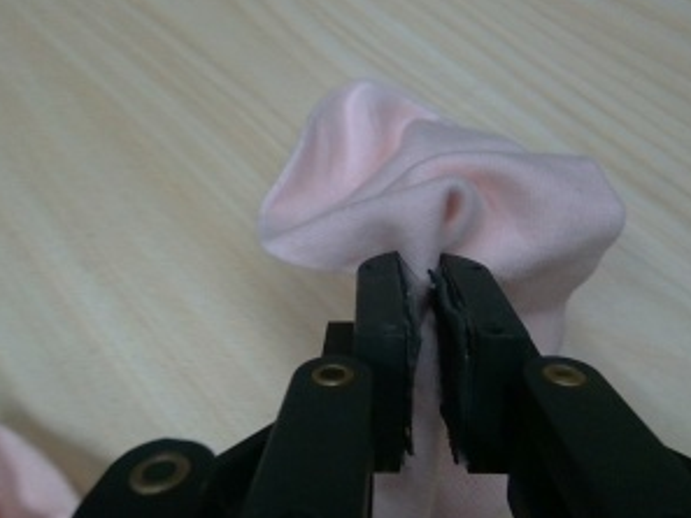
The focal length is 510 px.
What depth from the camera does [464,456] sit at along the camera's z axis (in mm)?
77

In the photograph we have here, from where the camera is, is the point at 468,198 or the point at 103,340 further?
the point at 103,340

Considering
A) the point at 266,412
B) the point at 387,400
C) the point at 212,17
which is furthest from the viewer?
the point at 212,17

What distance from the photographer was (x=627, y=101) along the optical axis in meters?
0.167

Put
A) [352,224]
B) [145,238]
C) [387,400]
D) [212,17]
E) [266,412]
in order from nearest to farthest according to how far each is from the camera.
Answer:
[387,400] < [352,224] < [266,412] < [145,238] < [212,17]

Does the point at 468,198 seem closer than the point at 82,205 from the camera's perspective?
Yes

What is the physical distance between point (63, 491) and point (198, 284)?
0.231 feet

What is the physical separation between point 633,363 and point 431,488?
84 mm

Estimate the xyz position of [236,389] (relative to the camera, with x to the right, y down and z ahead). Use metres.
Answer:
(-0.033, 0.040, 0.156)

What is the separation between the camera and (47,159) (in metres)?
0.192

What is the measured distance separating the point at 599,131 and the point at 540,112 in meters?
0.020

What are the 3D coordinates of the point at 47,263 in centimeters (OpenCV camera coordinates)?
(-10.2, 0.2, 17.8)

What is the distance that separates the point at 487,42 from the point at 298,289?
112 mm

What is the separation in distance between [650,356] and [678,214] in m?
0.047

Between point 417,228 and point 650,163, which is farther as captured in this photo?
point 650,163

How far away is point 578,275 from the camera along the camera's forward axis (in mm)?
98

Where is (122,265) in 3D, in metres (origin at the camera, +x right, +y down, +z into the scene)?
(-0.075, 0.002, 0.174)

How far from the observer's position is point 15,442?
15.2 cm

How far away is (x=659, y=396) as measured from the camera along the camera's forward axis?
13.8 centimetres

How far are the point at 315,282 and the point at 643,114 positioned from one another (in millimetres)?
124

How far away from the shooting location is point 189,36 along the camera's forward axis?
0.656 ft

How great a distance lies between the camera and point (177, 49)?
199mm

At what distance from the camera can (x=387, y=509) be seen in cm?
9.5
